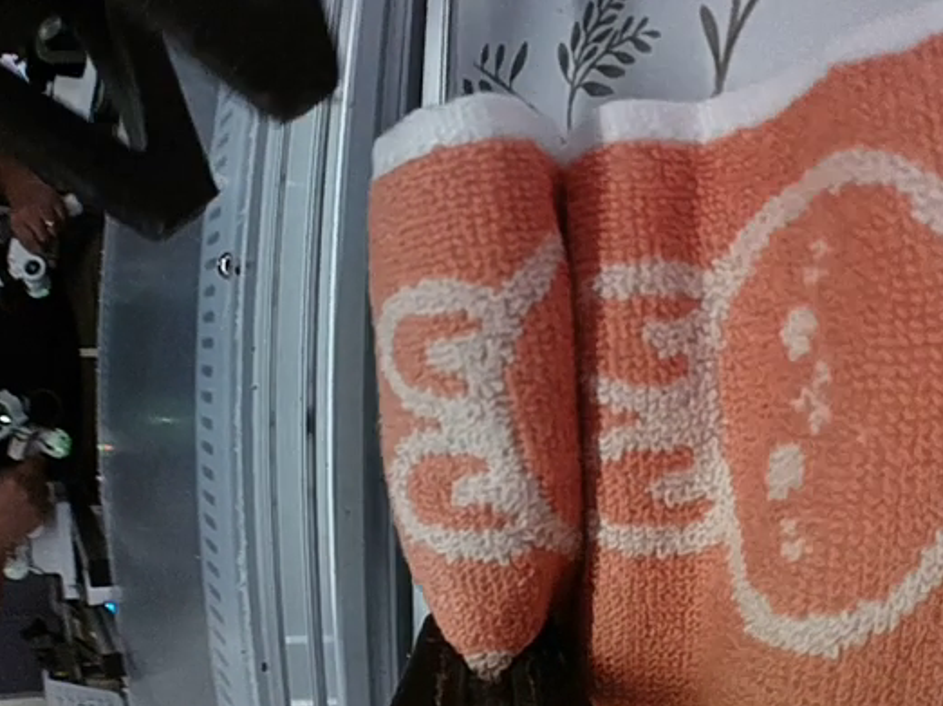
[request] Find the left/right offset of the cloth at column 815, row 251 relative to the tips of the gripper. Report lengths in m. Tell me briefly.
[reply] Probably 0.035 meters to the right.
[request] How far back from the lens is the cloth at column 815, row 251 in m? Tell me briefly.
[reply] Roughly 0.061 meters.
